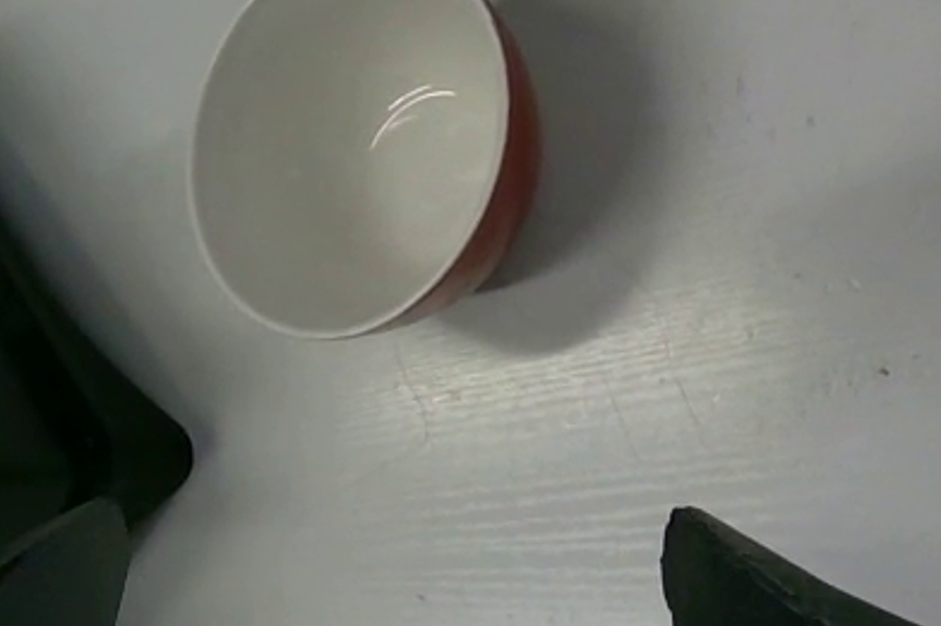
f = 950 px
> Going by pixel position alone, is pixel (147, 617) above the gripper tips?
No.
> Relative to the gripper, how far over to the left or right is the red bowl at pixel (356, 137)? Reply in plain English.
Something like 1.9 cm to the left.
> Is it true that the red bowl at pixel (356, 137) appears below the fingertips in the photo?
No.
